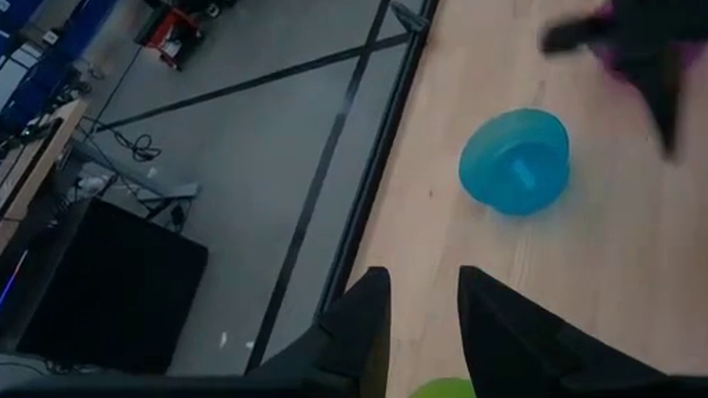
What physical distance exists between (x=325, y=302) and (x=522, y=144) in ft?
0.99

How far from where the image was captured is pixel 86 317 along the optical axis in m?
1.68

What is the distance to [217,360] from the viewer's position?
1.71m

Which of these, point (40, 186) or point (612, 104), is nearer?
point (612, 104)

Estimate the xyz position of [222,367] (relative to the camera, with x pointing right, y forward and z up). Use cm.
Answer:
(-48.5, 166.8, -62.8)

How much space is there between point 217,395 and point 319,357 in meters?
0.03

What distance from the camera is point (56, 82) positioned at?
4339 mm

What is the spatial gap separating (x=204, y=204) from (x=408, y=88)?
73.04 inches

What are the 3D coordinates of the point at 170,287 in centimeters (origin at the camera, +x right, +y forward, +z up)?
(-77.1, 192.4, -37.8)

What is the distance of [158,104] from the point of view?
340.8 centimetres

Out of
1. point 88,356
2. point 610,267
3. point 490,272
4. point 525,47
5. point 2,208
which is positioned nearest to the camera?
point 610,267

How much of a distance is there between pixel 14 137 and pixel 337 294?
238.0 centimetres

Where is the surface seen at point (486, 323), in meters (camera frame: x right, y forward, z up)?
(0.026, 0.083, -0.024)

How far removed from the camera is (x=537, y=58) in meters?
0.55

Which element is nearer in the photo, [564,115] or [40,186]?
[564,115]

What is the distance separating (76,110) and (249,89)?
3.001 feet

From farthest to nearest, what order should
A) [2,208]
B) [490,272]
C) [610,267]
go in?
1. [2,208]
2. [490,272]
3. [610,267]

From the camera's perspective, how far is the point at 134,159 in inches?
104.44

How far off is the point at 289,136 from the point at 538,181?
1.78 m

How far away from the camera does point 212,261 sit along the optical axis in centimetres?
203.5

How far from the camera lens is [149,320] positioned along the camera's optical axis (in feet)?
6.07

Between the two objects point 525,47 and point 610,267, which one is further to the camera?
point 525,47

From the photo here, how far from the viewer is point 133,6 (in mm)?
4727
